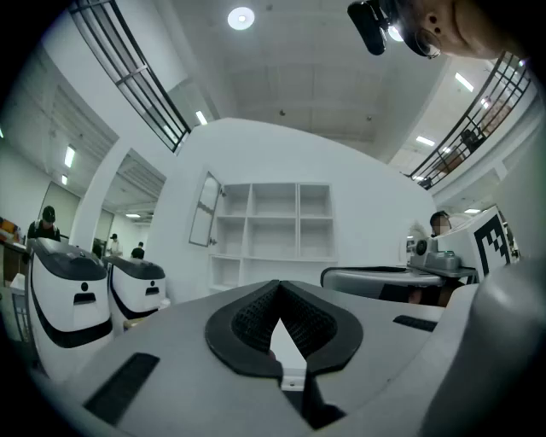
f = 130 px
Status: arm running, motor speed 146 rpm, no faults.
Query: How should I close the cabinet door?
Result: Push it gently by its free edge so it swings on its hinges, without pressing on the panels.
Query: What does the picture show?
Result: A fisheye view past a black gripper shows a bright indoor space with empty shelves, several white and dark machines, and a few people.
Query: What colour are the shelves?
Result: The shelves are white.
Query: What distance is pixel (287, 176) from the camera at? Reply in plain English.
Result: The z-distance from the camera to pixel (287, 176) is 1382 mm.
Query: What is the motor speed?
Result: 146 rpm
